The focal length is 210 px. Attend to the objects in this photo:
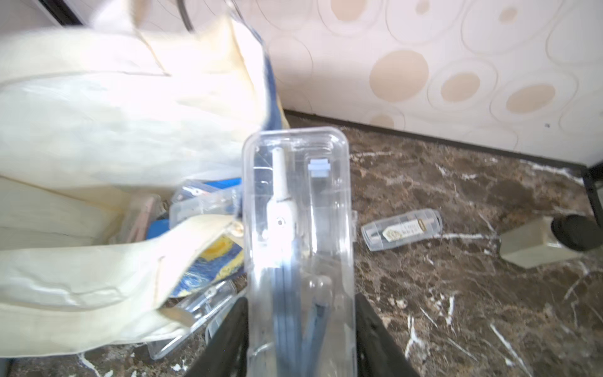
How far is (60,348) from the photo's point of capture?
150mm

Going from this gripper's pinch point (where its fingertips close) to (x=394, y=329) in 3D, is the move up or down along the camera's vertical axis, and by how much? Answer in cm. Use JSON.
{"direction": "down", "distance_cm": 14.5}

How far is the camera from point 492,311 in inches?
12.32

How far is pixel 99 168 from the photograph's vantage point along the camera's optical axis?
288mm

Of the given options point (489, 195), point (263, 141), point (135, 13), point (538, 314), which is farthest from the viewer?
point (489, 195)

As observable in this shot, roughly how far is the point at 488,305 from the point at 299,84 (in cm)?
50.9

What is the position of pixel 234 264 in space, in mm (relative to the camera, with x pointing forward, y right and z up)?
(253, -79, -87)

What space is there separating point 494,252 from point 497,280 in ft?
0.138

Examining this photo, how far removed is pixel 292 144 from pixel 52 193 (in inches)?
14.61

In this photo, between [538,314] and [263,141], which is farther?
[538,314]

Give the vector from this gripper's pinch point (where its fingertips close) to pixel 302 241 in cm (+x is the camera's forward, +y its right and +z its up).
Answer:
(0.2, 0.1, 2.8)

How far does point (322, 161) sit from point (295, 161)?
1.2cm

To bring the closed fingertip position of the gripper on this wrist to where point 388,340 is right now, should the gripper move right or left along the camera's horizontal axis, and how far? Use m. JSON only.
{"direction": "right", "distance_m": 0.028}

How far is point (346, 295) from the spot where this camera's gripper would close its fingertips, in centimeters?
2.1

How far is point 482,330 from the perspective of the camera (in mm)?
304

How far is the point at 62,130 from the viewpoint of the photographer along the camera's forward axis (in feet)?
0.735

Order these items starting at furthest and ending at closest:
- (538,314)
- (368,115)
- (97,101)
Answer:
(368,115), (538,314), (97,101)

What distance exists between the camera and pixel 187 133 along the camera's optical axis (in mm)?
245

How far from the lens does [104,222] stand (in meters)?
0.346

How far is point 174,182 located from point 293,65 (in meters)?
0.320

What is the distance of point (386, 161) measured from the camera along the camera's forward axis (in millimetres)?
440

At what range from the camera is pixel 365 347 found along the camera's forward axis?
71 millimetres

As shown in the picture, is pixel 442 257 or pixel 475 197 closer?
pixel 442 257

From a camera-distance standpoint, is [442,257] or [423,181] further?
[423,181]

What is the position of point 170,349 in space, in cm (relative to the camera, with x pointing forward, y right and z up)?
(31.3, -19.4, -22.4)

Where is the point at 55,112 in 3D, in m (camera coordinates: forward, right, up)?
(0.203, -0.236, 0.067)

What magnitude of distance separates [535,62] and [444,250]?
30.3 centimetres
